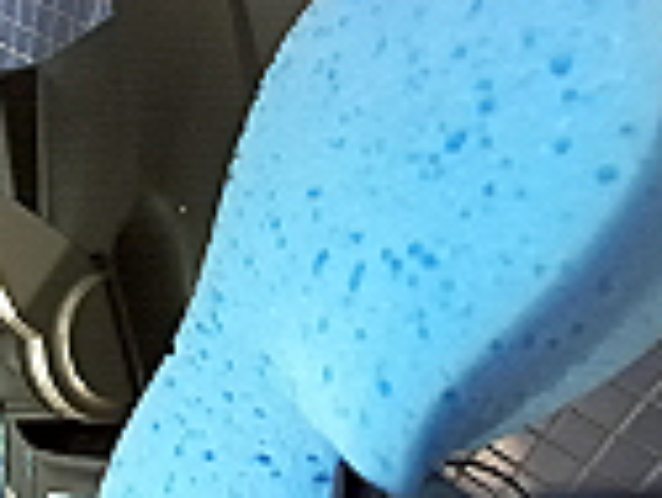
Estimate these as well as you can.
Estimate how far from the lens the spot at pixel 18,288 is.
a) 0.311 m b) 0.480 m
a)

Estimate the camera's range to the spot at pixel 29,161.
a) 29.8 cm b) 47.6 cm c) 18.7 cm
b)

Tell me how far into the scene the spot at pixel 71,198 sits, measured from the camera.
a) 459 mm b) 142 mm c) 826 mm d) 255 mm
a)

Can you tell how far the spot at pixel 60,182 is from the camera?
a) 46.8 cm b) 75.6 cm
a)

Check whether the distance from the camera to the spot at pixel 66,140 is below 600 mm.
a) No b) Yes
b)

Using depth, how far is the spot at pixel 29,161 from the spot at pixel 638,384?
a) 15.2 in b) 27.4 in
b)

